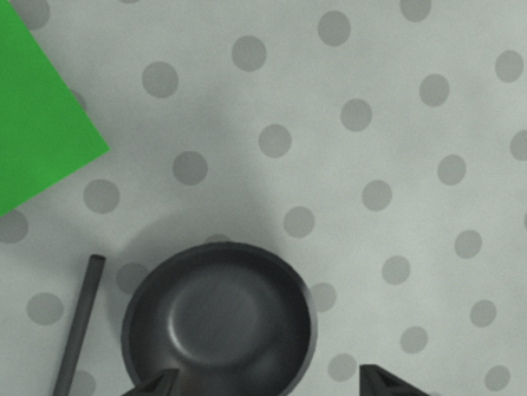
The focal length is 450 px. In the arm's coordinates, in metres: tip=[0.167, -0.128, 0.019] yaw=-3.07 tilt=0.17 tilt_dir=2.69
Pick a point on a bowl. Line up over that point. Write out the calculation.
Bowl: pixel (222, 330)
Where the gripper would land: (252, 316)
Gap right in the image: about -0.012 m
Gap up in the image: about -0.005 m
Image right, in the arm's axes = (cos(yaw), sin(yaw)) = (cos(-3.07), sin(-3.07)) = (-0.997, -0.072)
Image up, in the arm's axes = (-sin(yaw), cos(yaw)) = (0.072, -0.997)
Move = gap right * image right + gap up * image up = -0.012 * (-0.997, -0.072) + (-0.005) * (0.072, -0.997) = (0.012, 0.006) m
Target = tip + move = (0.167, -0.128) + (0.012, 0.006) = (0.179, -0.122) m
Length of the move = sqrt(0.012^2 + 0.006^2) = 0.013 m
Lined up to begin with (within 0.02 m)? 0.013 < 0.02, so yes
